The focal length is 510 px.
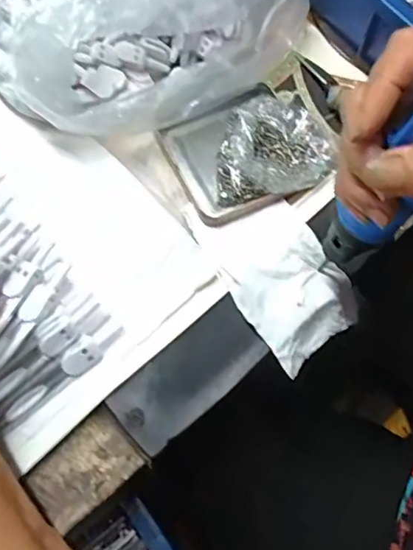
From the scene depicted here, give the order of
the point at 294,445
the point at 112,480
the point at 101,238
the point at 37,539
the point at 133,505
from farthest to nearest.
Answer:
the point at 294,445 > the point at 133,505 > the point at 101,238 > the point at 112,480 > the point at 37,539

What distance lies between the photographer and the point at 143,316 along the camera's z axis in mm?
322

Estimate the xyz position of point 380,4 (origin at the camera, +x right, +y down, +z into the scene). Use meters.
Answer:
(0.120, -0.187, 0.334)

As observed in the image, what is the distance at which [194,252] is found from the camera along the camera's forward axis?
332 mm

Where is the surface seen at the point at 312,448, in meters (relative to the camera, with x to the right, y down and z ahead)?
(0.096, 0.155, 0.462)

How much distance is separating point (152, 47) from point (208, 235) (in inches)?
6.14

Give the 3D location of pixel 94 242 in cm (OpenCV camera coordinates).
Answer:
(-7.4, -2.3, 34.4)

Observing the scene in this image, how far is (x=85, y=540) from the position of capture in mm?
437

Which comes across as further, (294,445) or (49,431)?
(294,445)

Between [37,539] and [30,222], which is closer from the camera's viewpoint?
[37,539]

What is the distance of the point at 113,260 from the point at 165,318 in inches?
2.13

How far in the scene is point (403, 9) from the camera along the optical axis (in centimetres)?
32.9

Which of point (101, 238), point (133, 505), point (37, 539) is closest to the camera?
point (37, 539)

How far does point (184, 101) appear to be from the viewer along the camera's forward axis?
0.352 m

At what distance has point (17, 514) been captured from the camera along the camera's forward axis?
218 millimetres

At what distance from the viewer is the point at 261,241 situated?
0.335m

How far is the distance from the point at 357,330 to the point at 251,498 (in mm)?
216

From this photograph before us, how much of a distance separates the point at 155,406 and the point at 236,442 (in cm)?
16.6

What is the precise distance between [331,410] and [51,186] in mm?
323

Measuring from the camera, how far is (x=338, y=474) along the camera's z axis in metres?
0.457

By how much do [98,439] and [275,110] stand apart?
252 millimetres

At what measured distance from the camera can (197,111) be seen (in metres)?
0.358
